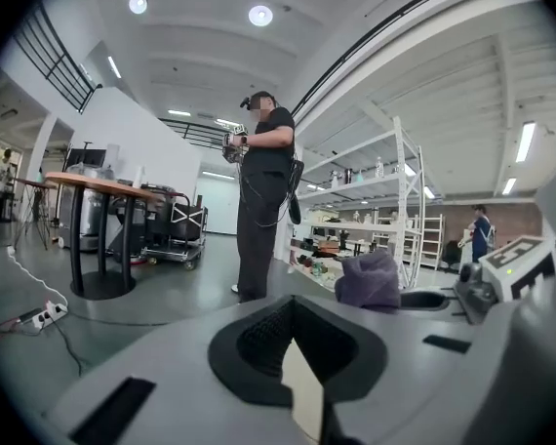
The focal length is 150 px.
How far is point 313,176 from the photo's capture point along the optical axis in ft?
7.878

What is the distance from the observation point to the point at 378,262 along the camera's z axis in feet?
0.403

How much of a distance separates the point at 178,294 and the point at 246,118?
7607 millimetres

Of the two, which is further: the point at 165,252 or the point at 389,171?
the point at 389,171

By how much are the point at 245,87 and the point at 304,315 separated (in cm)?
676.4

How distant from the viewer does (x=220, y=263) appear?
1.982 meters

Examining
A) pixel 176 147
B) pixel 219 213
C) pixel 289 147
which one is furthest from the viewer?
pixel 219 213

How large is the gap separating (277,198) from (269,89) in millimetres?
5900

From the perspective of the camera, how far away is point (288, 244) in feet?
8.682

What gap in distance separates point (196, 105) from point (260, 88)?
310.7 cm

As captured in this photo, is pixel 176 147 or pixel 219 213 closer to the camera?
pixel 176 147

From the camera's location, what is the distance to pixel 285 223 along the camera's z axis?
8.723 feet

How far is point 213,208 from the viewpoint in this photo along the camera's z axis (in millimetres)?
5332

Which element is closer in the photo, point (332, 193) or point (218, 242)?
point (332, 193)

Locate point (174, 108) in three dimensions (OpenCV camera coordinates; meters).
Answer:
(-4.876, -5.165, 5.061)

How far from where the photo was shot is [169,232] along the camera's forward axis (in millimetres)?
1407

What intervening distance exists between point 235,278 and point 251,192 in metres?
1.070

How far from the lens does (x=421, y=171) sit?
1097mm

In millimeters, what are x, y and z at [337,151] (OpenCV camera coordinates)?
(1416, -1738, 3214)

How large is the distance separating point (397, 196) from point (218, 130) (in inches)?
217.66

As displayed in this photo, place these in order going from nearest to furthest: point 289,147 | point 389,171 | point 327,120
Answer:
point 289,147
point 389,171
point 327,120

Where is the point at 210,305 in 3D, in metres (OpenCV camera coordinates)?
(-0.495, 0.596, 0.941)

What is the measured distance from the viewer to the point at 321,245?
6.814 feet
